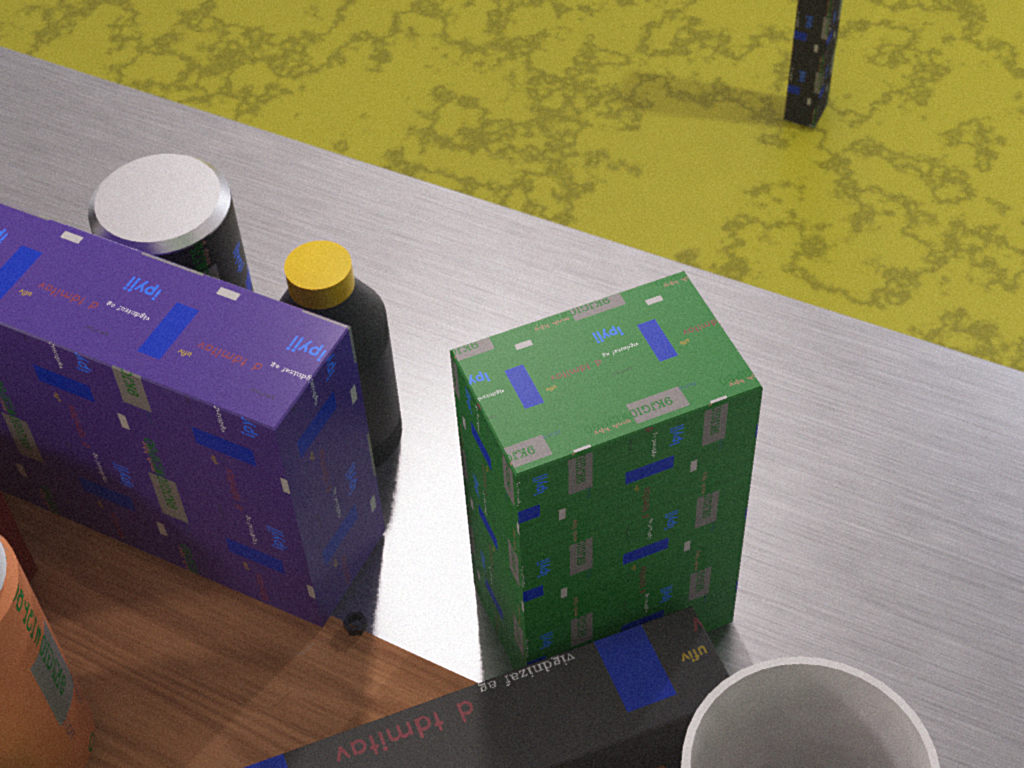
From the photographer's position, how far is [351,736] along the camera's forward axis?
669 mm

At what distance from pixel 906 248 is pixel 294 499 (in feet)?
5.222

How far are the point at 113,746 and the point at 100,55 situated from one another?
1.894m

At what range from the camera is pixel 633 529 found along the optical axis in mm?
648

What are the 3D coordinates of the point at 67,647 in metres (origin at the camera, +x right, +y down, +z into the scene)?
(-0.202, 0.120, 0.744)

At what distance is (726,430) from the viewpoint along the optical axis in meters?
0.623

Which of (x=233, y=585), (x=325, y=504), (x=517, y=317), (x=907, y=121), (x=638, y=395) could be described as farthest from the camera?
(x=907, y=121)

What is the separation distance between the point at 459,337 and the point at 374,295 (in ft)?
0.357

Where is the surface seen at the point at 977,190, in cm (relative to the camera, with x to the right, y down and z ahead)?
(62.2, -25.9, 218.9)

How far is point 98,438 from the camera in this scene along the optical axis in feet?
2.324

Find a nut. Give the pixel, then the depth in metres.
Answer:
(355, 617), 0.745 metres

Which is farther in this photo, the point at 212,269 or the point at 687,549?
the point at 212,269

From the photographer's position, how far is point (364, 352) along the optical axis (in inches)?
29.20

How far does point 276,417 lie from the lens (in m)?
0.635

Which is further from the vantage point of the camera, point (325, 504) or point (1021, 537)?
point (1021, 537)

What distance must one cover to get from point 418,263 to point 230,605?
230mm

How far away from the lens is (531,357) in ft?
2.048

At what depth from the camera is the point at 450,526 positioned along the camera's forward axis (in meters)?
0.781
